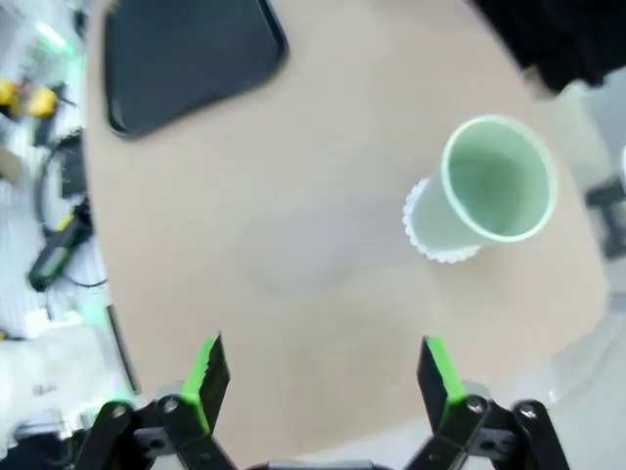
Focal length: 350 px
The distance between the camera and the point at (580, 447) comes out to 1029mm.
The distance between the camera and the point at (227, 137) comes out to 397mm.
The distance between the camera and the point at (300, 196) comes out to 381mm.
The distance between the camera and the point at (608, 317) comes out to 1078mm.
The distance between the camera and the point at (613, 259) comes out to 1114mm.
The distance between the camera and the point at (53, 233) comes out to 561mm.
